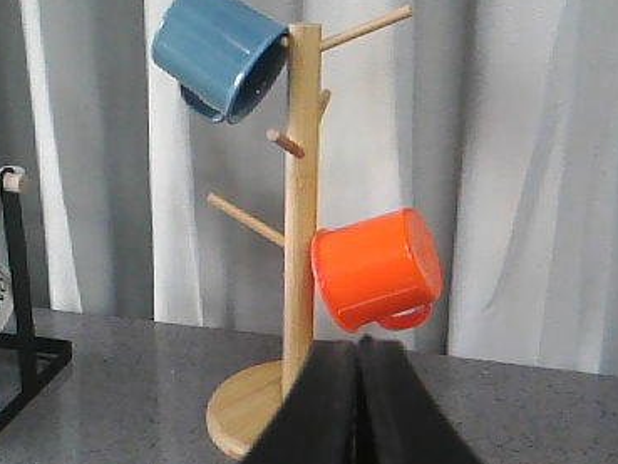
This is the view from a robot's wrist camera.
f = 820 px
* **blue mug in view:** Yes.
